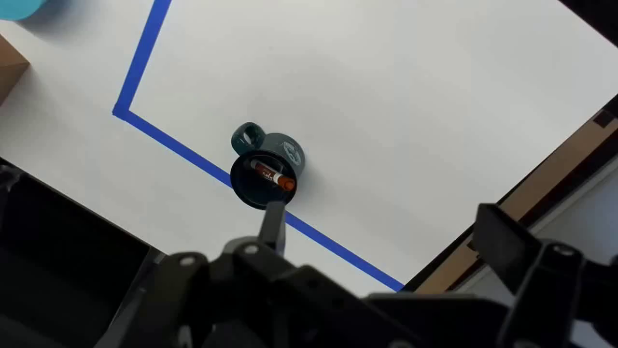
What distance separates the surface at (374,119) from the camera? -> around 56.2 centimetres
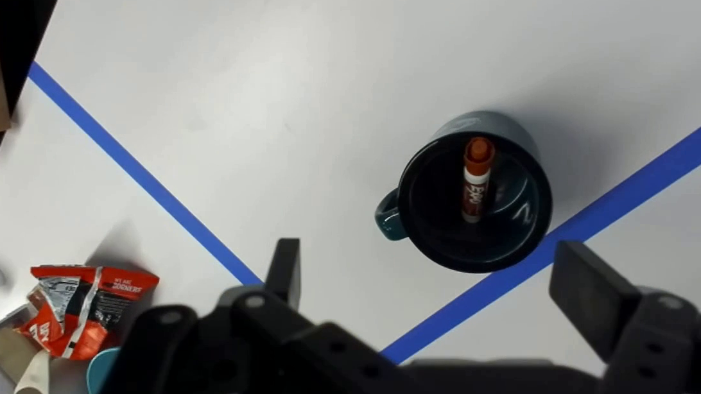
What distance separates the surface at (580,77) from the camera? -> around 36.2 centimetres
